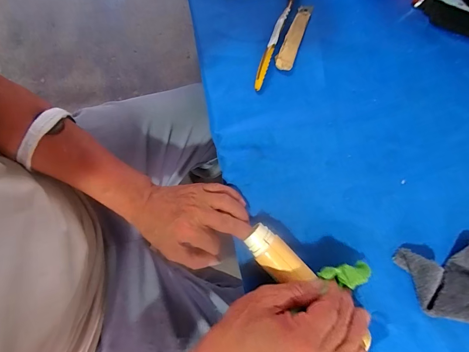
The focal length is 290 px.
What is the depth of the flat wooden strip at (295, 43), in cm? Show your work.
Edges: (304, 6), (280, 70)
Real size ≈ 9.5 cm
Size in pixels = √((304 - 280)² + (70 - 6)²) = 68 px
Distance = focal length · real size / size in pixels = 290 · 9.5 / 68 = 40.5 cm
